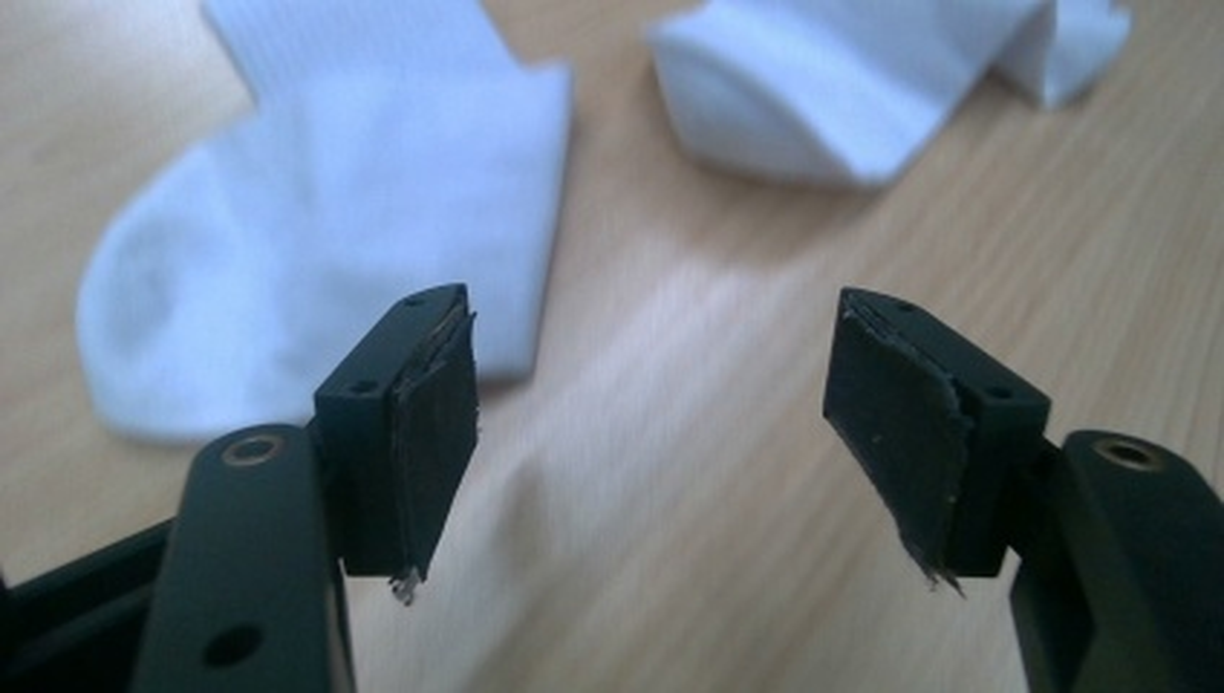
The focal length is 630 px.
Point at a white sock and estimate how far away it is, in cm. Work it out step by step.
Position in the image: (370, 194)
Endpoints: (114, 220), (555, 220)
Apparent span = 555 - 114 = 441 px
Actual span ≈ 10.7 cm
Distance from the camera = focal length × actual span / apparent span = 630 × 10.7 / 441 = 15.3 cm
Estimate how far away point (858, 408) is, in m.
0.100
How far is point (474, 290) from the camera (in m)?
0.145
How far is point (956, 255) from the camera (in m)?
0.165
